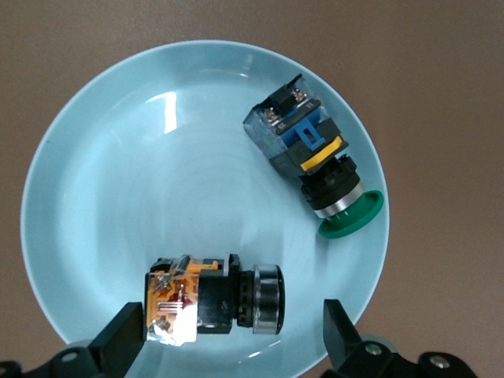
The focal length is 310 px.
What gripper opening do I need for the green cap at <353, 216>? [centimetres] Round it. ~1 cm
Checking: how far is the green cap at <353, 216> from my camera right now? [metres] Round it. ~0.16 m
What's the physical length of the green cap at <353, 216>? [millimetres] ~36 mm
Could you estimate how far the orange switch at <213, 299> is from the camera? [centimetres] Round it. ~14 cm
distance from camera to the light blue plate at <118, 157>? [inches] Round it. ~6 in
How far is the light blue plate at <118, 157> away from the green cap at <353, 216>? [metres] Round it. ~0.13 m
